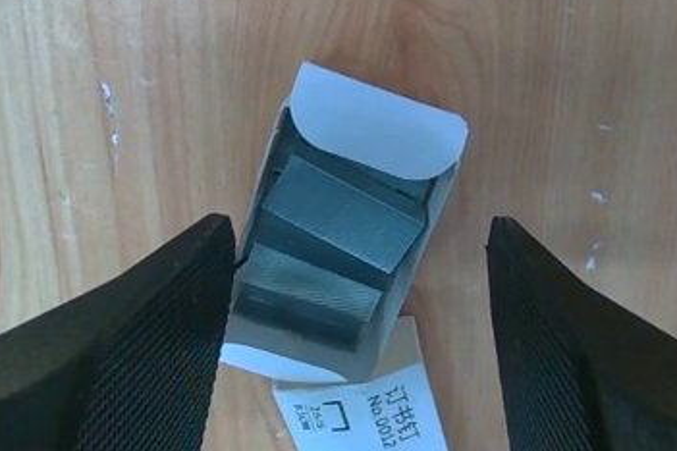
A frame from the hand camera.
Question: Find the depth of the box at [355, 176]. Answer in mm.
Answer: 137

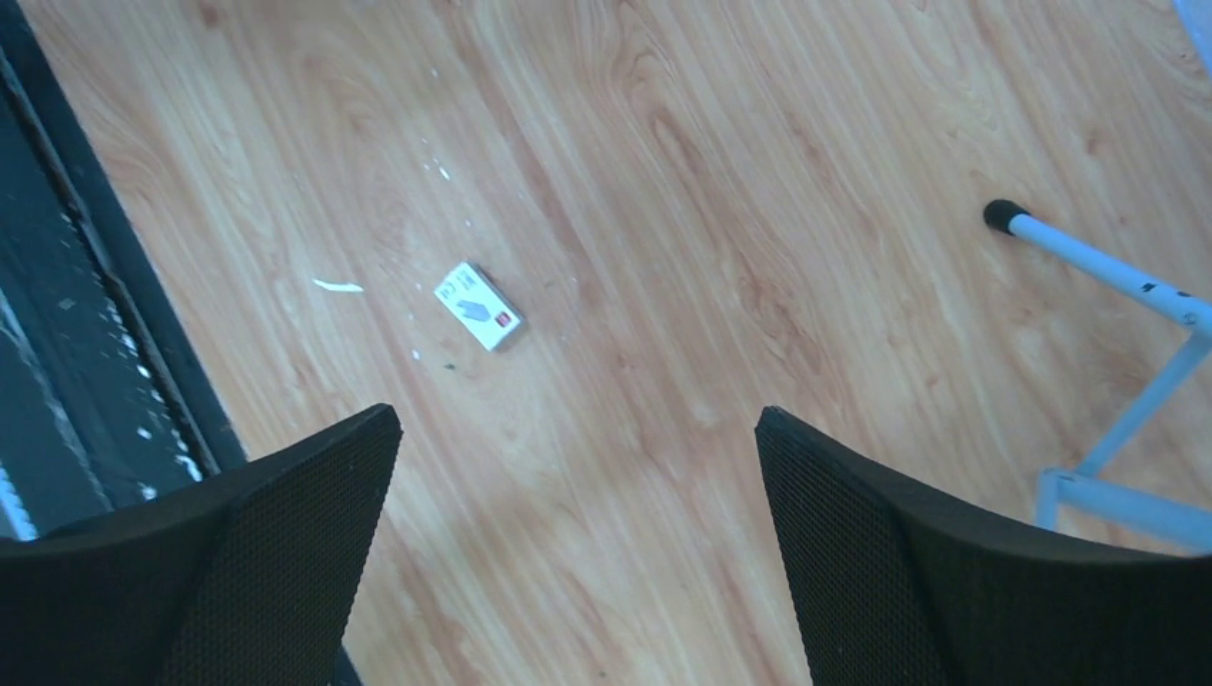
Question: Find the depth of the small white box. Answer in mm.
Answer: 404

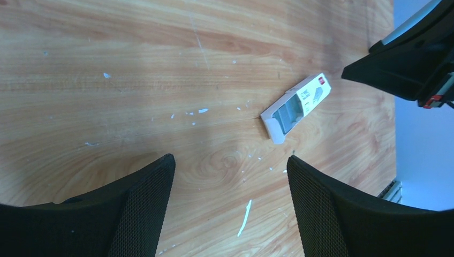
Question: Find the depth of the small white box. Answer in mm.
Answer: 223

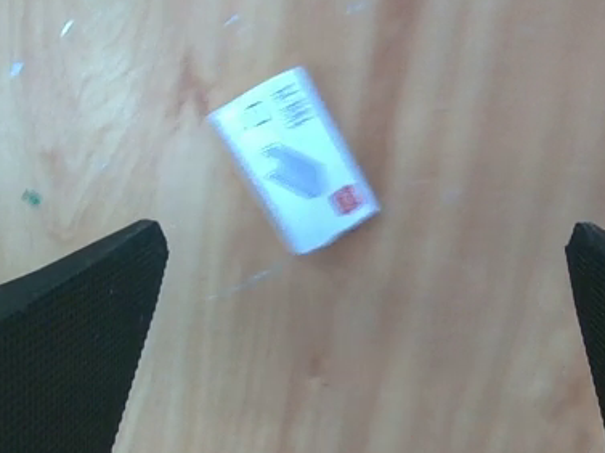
Question: Find the depth of the small white box at [276, 129]. Answer in mm.
Answer: 217

